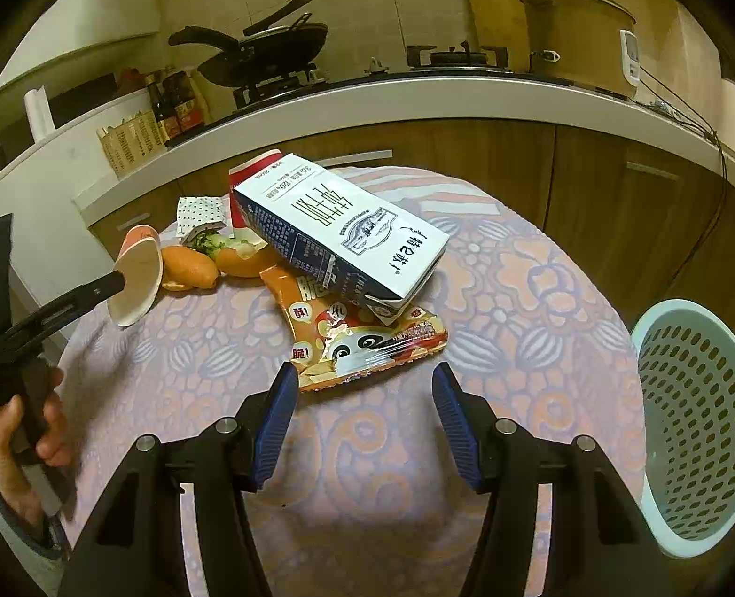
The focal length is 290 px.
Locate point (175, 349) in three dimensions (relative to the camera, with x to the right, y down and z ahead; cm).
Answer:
(-15.0, 3.9, 18.7)

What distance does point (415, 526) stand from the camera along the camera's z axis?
0.308 ft

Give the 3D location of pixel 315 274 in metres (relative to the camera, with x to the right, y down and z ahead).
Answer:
(-0.029, -0.014, 0.159)

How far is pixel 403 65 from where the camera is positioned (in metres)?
0.645

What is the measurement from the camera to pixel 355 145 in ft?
1.112

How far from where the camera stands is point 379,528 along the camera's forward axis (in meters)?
0.096

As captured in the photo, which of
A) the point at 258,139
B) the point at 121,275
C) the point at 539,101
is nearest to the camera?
the point at 121,275

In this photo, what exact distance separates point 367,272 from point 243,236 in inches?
5.66

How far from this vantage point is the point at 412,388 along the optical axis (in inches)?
5.48

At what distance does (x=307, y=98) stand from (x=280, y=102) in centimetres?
11.5

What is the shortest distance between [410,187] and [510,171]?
0.578 ft

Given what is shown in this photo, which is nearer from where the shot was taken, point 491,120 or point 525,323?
point 525,323

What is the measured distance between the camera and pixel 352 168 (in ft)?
1.106

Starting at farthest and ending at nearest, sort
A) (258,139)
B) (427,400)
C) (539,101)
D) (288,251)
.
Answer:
(258,139) > (539,101) > (288,251) > (427,400)

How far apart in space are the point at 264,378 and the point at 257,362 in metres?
0.013

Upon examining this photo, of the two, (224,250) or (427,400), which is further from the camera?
(224,250)

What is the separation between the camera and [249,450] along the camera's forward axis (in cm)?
6.9

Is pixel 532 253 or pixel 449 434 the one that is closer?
pixel 449 434

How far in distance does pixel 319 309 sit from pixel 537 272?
0.493 feet

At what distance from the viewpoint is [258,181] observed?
0.167m

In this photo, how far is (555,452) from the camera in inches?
2.54

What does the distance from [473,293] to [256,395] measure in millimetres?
137

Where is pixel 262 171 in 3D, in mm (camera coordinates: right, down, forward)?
(-70, -85, 172)
